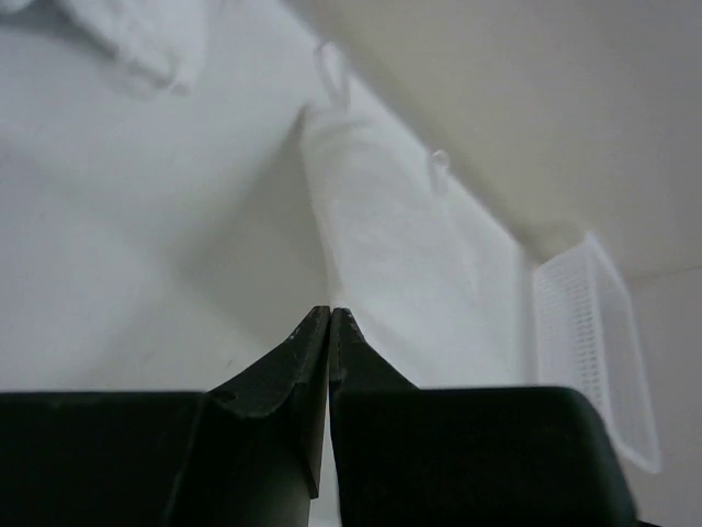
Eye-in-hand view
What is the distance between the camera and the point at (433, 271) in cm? Depth: 51.9 cm.
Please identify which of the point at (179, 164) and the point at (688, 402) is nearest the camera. That would be the point at (179, 164).
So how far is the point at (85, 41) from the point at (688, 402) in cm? roughly 94.3 cm
